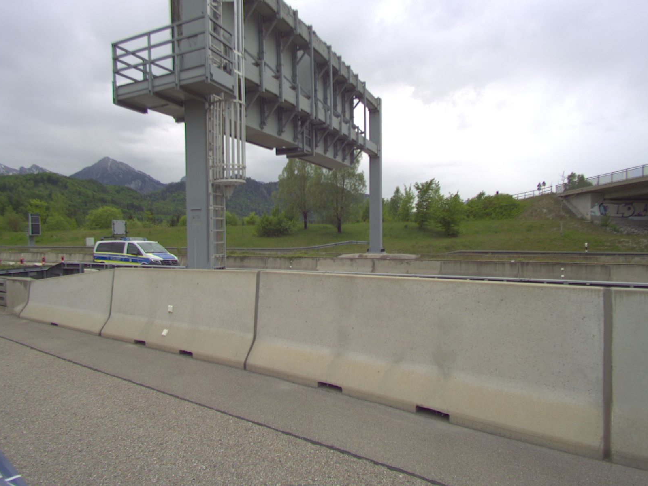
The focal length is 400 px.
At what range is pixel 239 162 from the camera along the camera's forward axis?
9032 mm

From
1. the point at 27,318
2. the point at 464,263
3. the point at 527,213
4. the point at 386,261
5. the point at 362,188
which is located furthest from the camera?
the point at 527,213

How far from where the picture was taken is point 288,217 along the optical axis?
5832 cm

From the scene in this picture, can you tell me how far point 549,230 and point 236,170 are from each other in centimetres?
5106

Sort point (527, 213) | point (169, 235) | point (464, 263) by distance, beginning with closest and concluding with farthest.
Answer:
point (464, 263) → point (527, 213) → point (169, 235)

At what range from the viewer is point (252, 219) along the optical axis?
71.4 meters

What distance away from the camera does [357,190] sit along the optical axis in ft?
163

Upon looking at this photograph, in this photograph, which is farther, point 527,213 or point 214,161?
point 527,213

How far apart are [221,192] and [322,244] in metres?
38.5

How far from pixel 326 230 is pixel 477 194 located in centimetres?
2504

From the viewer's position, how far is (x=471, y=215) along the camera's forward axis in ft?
200

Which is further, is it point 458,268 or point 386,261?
point 386,261

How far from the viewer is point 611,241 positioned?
4122cm

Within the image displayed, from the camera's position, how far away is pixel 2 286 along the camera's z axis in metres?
9.83

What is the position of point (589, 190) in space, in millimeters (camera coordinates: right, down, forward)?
(33649, -6442, 53443)

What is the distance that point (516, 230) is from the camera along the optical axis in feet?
172

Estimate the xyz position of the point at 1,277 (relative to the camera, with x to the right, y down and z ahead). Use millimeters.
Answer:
(-8825, 913, 10581)

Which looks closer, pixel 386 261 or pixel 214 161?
pixel 214 161

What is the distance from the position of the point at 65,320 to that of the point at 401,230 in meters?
49.2

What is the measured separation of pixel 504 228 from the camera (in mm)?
53089

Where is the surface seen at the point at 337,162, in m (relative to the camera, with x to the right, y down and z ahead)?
(0.64, -3.74, 19.30)

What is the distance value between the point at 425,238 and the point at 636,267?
32.5m

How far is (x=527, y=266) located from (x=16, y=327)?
1964 cm
